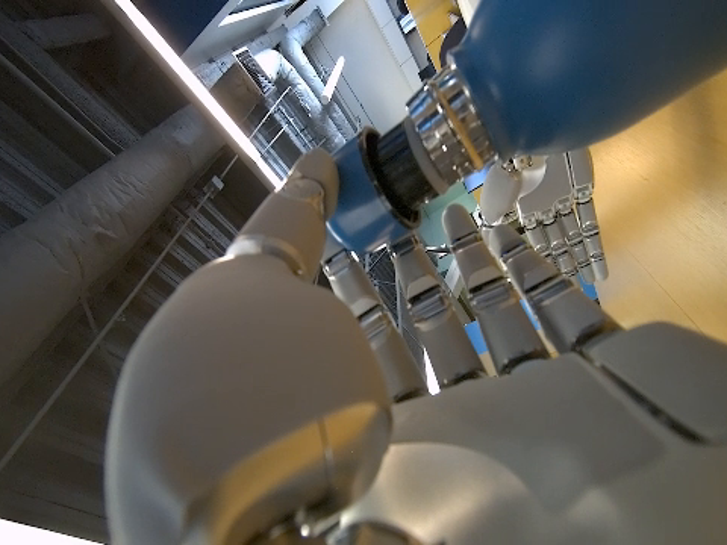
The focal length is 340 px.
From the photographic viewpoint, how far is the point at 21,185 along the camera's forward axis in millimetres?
2428

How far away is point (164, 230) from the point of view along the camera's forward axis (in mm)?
3231

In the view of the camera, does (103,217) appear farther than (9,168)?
No

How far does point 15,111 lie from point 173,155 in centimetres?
111.9

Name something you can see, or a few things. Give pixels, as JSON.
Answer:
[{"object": "cap", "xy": [371, 186]}]

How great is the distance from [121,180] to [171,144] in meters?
0.60

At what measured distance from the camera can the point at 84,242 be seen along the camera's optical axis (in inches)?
69.24

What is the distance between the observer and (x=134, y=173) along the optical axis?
2226mm

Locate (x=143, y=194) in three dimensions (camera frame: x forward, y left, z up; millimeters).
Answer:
(2206, 1388, 446)

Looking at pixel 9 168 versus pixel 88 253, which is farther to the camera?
pixel 9 168

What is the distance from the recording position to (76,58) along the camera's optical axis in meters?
3.10

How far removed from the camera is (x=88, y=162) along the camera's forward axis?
2.89m

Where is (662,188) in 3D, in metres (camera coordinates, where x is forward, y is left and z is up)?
(0.489, -0.446, 0.114)

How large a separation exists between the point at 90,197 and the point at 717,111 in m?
2.43

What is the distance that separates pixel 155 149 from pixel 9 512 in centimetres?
213.2

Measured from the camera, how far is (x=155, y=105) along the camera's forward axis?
3676 mm

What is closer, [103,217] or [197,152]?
[103,217]

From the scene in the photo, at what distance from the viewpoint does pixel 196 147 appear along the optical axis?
281.9cm
